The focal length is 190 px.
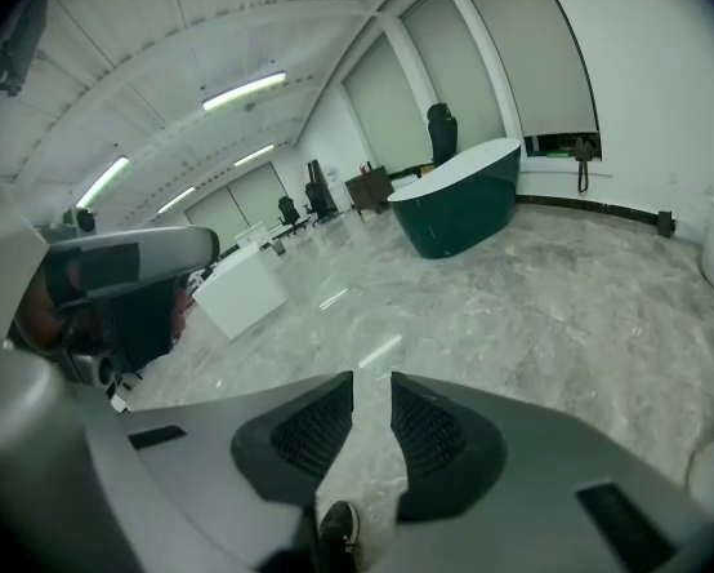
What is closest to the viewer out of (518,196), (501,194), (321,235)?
(501,194)

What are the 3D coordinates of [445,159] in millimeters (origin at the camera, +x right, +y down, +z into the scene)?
(851, -1244, 1567)

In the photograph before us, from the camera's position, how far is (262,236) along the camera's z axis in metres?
5.278

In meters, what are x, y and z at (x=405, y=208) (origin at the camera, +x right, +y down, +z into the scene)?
(0.305, -0.499, 1.157)

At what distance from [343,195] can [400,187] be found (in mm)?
2063

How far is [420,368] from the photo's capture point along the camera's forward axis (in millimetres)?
763

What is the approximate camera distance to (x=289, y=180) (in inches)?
221.83

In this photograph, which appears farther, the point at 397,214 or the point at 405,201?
the point at 397,214

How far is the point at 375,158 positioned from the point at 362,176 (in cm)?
70.0

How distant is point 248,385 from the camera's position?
3.627ft

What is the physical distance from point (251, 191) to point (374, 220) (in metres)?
4.678

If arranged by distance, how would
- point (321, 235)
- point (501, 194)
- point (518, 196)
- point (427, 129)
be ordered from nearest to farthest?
point (501, 194), point (518, 196), point (427, 129), point (321, 235)

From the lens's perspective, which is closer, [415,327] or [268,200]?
[415,327]

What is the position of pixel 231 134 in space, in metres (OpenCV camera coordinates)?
(-2.623, -3.031, 2.963)

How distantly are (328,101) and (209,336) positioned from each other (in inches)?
174.88

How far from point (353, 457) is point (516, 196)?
241.7 centimetres

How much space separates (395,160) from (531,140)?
2068mm

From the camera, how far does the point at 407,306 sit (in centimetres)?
110.5

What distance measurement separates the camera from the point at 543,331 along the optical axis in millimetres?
595

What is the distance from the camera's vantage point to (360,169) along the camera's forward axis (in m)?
3.304

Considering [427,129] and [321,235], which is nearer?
[427,129]

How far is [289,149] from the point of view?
17.154 ft

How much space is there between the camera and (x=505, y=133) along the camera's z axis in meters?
1.279
